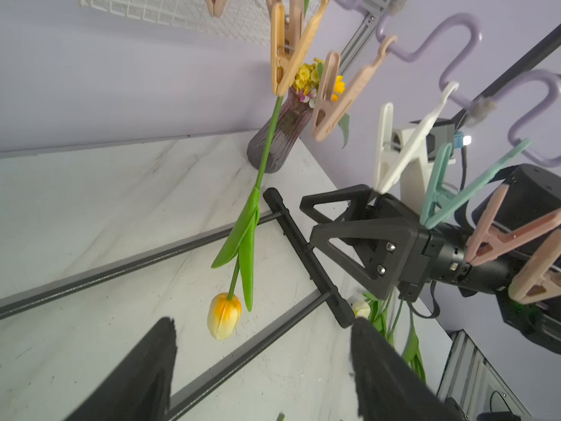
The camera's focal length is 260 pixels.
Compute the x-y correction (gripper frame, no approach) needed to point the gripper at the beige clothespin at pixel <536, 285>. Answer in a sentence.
To center the beige clothespin at pixel <536, 285> on the tool axis, the gripper moves 23.5 centimetres to the right and 8.9 centimetres down.
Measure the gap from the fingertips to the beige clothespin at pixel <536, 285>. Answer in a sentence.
The beige clothespin at pixel <536, 285> lies roughly 27.2 centimetres from the fingertips.
